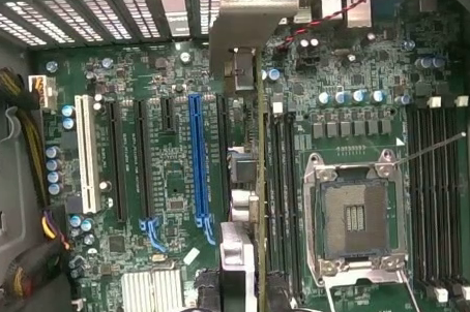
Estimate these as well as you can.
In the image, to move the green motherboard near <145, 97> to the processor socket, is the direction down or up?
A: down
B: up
A: down
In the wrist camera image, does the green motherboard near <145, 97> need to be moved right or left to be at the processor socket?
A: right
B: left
A: right
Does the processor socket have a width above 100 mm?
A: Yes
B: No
B: No
